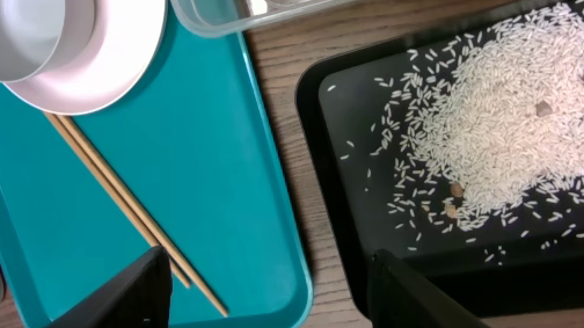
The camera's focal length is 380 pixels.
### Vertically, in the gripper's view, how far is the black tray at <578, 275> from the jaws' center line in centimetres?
down by 12.2cm

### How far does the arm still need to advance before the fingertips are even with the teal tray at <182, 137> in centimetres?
20.8cm

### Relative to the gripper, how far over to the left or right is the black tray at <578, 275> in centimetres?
right by 20.9cm

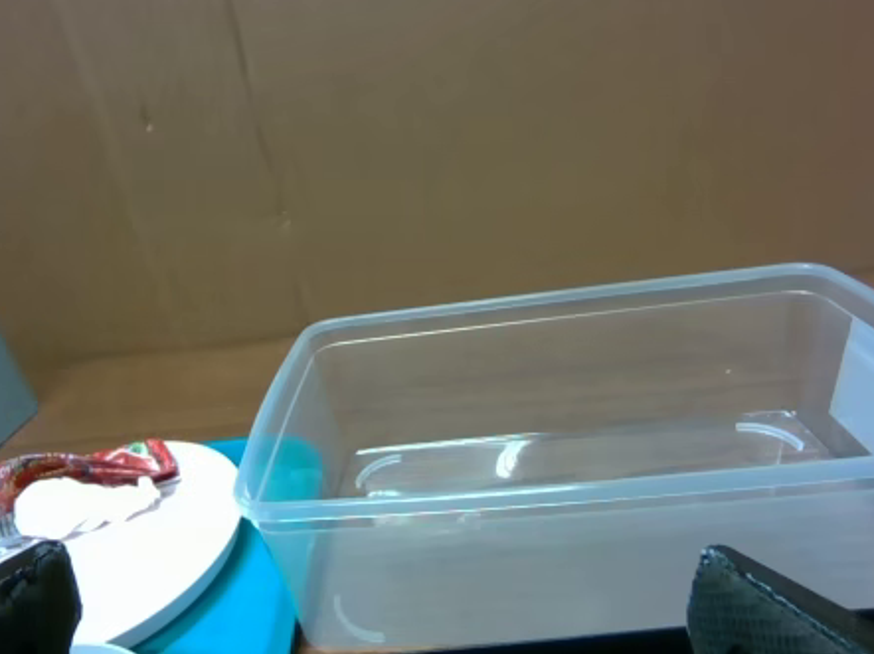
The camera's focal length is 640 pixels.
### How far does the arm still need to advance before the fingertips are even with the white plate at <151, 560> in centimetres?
21.4cm

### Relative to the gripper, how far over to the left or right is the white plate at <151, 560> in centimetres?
left by 13.5cm

